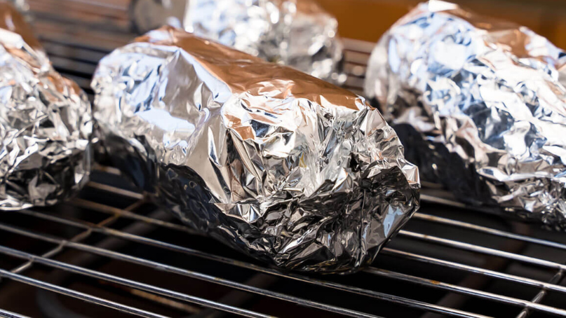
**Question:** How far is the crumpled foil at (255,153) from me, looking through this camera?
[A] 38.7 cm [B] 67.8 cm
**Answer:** A

